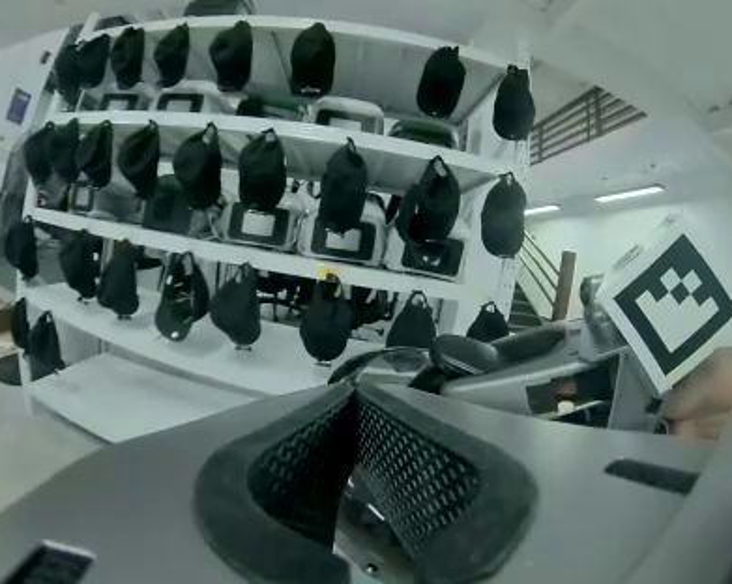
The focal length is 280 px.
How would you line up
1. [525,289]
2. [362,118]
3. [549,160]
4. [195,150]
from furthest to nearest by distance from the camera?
1. [525,289]
2. [549,160]
3. [362,118]
4. [195,150]

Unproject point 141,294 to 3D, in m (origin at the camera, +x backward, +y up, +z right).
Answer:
(-1.249, -0.052, -1.167)

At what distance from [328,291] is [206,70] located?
1253 mm

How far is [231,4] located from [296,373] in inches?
59.27

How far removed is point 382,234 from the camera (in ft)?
3.449

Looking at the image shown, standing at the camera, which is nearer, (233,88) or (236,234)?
(233,88)

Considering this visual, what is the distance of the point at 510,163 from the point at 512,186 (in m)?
0.122

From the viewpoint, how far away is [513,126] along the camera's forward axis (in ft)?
2.548

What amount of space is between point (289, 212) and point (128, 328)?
77.0 centimetres

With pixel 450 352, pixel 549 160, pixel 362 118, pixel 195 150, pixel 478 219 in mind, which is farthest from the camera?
pixel 549 160

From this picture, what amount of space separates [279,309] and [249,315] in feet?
8.167

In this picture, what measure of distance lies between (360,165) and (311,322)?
1.515 ft

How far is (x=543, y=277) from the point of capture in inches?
161.31

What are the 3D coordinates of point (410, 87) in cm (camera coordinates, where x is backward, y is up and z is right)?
(-107.5, 92.2, 21.7)

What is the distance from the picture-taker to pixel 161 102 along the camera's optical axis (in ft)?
2.818

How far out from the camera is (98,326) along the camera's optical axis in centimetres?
83.0

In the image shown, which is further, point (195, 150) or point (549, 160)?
point (549, 160)

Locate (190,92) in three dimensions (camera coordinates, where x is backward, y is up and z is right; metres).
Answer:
(-0.863, 0.801, -0.729)

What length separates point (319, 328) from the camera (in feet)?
2.583

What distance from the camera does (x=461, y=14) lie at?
1.207 metres

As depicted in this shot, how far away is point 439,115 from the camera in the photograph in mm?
814

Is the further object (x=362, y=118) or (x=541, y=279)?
(x=541, y=279)

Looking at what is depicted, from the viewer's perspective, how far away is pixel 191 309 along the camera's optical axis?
0.804 metres
